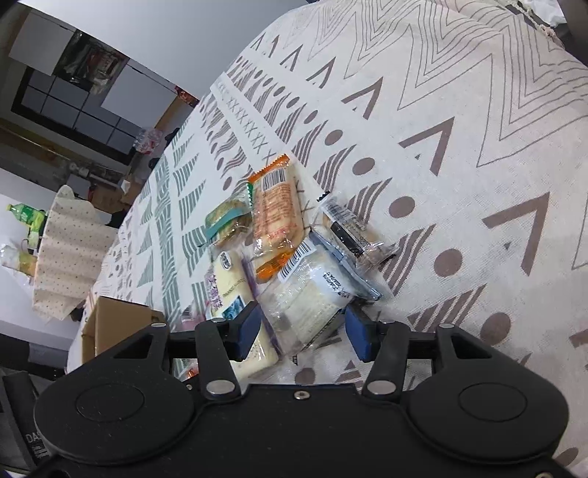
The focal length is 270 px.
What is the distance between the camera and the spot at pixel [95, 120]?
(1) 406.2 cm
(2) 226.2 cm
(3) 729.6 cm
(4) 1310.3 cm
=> 2
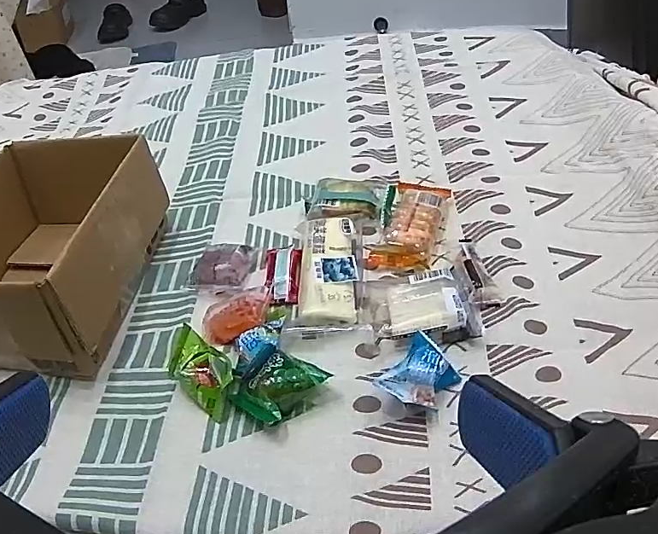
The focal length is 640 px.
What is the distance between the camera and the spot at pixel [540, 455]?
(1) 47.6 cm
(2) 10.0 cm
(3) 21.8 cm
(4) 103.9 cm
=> 2
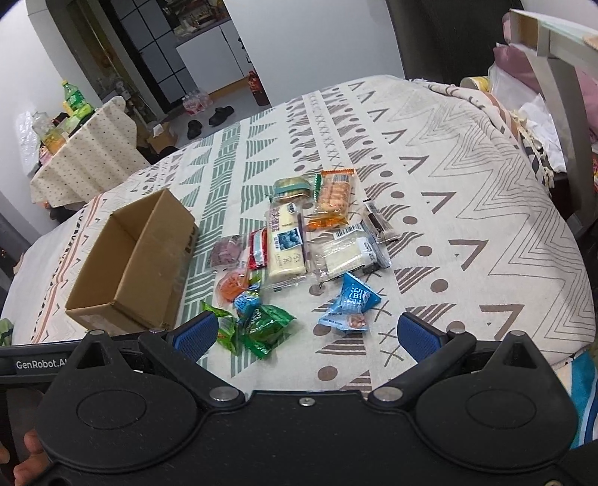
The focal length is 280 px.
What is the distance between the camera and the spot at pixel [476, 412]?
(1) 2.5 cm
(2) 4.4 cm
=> 2
